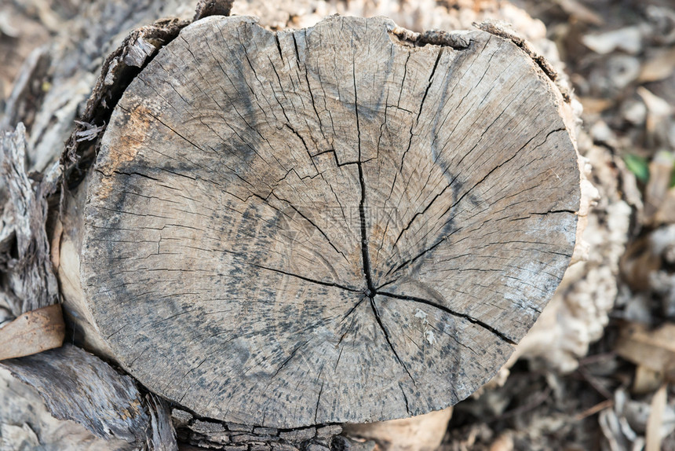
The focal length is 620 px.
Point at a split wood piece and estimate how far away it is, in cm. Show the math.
Location: (328, 221)
Endpoints: (61, 260), (575, 174)
Apparent size = √((575 − 61)² + (260 − 174)²) = 521 px
Real size ≈ 28.0 cm
Distance from the camera = focal length × real size ÷ apparent size = 620 × 28.0 ÷ 521 = 33.3 cm
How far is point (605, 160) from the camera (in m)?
0.505
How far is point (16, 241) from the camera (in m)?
0.406
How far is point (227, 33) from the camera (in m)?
0.316
